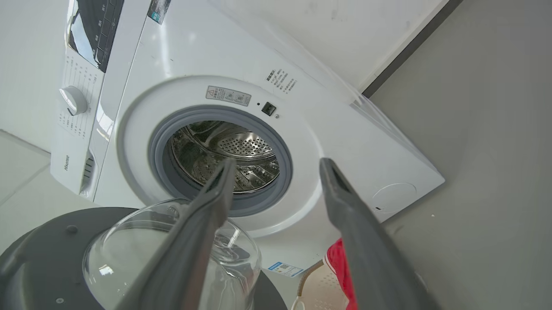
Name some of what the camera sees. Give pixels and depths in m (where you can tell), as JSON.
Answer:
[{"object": "bulging glass bowl", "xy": [108, 258]}, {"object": "dial", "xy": [73, 100], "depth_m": 0.399}, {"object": "grey rubber ring", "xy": [160, 141]}]

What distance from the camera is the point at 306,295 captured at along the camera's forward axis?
572mm

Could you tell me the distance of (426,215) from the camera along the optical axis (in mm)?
543

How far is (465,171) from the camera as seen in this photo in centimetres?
51.0

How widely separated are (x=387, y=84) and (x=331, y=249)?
0.77 metres

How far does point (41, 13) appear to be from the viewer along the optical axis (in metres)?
0.86

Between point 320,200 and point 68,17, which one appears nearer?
point 68,17

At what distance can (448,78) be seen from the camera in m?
0.68

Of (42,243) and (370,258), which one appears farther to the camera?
(42,243)

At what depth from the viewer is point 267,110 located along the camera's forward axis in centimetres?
42.5

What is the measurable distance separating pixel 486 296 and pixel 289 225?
1.428 feet

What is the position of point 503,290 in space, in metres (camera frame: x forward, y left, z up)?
(0.355, -0.420, -0.252)

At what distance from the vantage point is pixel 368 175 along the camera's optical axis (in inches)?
19.53

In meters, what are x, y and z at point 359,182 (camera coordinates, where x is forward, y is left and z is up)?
(0.509, -0.205, -0.070)

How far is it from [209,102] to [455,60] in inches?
31.72

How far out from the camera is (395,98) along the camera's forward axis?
33.42 inches

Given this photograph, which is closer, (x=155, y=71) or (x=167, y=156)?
(x=155, y=71)

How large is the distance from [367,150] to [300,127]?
0.15 metres
